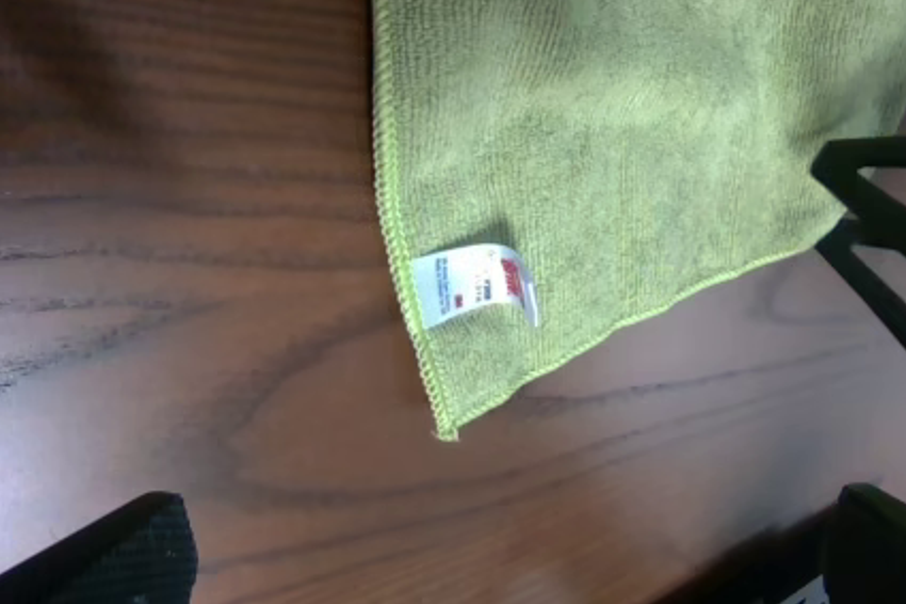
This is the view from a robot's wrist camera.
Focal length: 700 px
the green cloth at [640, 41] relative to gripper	right 4cm, up 4cm, forward 14cm
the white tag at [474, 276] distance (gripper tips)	11cm
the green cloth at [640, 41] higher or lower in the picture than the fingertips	higher
